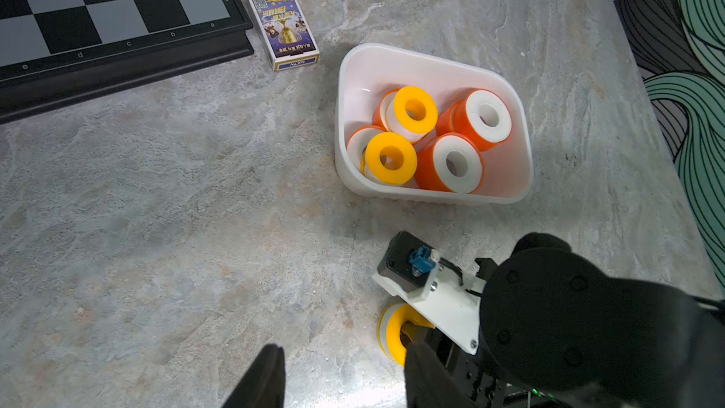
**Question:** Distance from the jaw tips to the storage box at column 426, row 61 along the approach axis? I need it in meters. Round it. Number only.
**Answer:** 0.31

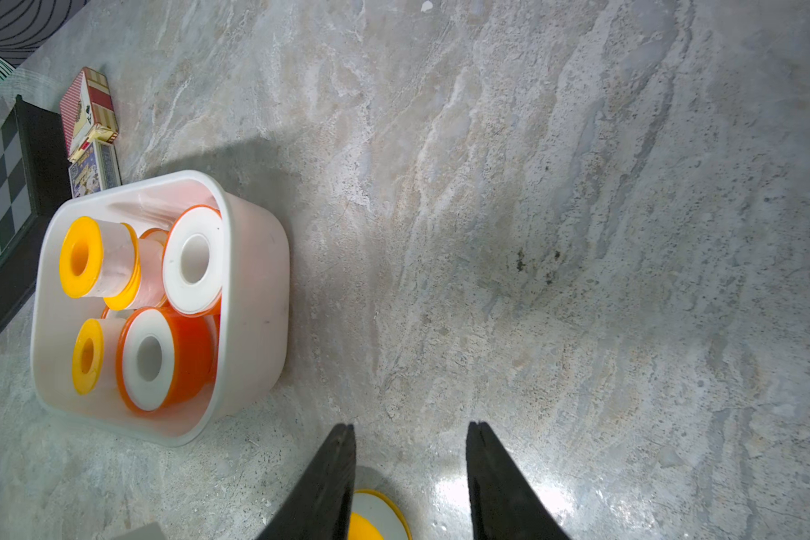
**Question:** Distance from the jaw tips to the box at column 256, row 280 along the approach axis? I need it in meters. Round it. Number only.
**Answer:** 0.11

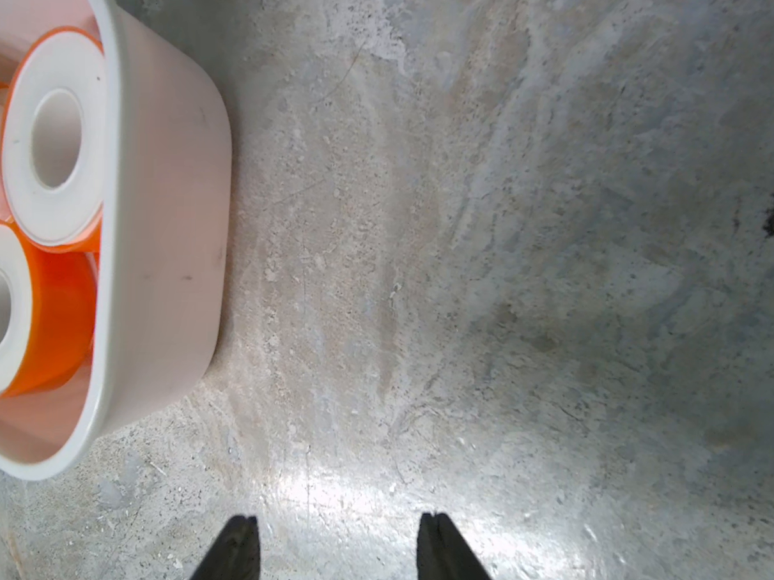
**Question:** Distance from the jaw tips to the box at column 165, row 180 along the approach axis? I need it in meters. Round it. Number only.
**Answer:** 0.07

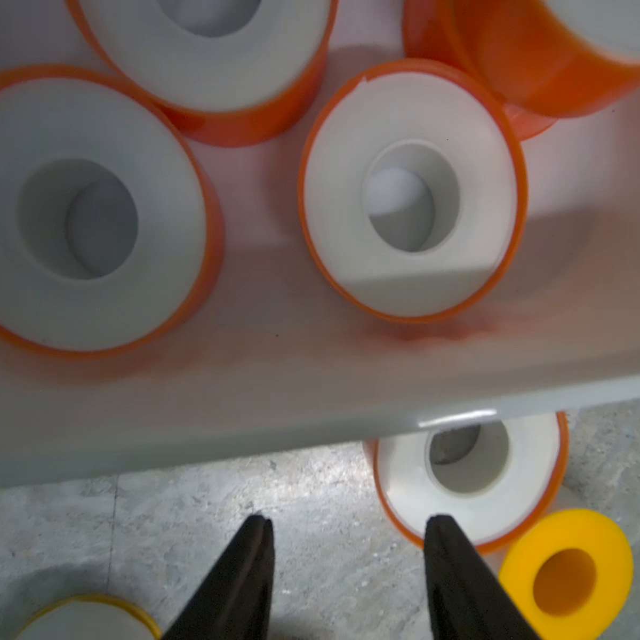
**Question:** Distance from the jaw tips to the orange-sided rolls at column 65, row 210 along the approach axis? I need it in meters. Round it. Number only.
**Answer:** 0.06

